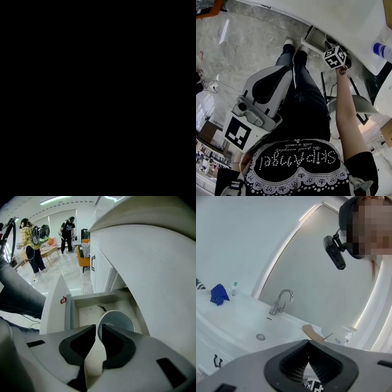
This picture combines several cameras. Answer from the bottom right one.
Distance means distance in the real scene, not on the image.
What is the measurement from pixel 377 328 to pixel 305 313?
1.768 metres

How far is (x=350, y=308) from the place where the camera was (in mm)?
955

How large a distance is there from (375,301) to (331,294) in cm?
87.3

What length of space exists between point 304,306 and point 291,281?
0.335m

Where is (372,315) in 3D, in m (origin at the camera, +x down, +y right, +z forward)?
(0.316, 1.242, 0.824)

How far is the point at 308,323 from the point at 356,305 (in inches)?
34.45

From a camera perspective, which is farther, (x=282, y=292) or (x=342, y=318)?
(x=342, y=318)

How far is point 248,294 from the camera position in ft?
2.317

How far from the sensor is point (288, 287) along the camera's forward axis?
0.887 meters

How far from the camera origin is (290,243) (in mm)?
867

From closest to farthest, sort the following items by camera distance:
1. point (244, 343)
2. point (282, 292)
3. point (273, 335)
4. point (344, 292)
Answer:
1. point (244, 343)
2. point (273, 335)
3. point (282, 292)
4. point (344, 292)

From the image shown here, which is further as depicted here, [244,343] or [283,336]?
[283,336]

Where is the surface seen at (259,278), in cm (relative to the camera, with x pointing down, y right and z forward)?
(-15.4, -33.4, 73.3)

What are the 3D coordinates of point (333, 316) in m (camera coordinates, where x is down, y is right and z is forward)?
(0.315, 0.540, 0.943)

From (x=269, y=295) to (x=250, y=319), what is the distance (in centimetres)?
43.9

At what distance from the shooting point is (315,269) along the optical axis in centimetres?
89.1

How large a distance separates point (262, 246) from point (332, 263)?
82.1cm

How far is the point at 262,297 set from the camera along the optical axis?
877mm

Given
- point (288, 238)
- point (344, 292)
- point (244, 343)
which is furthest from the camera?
point (344, 292)

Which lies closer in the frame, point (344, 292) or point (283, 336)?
point (283, 336)

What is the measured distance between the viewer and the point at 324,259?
2.912 ft

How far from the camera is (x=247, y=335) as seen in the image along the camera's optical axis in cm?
32.1

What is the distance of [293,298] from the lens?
35.24 inches
